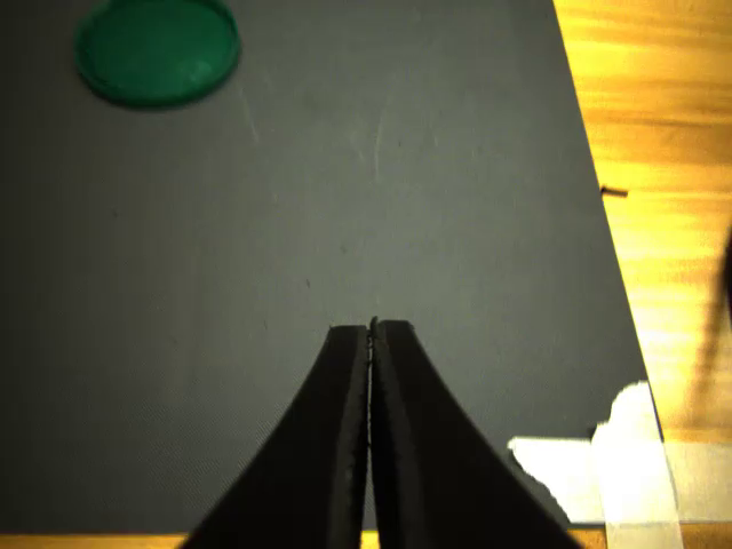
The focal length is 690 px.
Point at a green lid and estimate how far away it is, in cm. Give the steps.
Location: (157, 50)
Edges: (74, 54), (239, 54)
Size in the image = 239 - 74 = 165 px
Real size: about 6.8 cm
Distance = focal length * real size / size in the image = 690 * 6.8 / 165 = 28.4 cm
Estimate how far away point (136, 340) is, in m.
0.25
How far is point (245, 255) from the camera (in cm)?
27.0
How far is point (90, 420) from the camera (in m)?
0.24
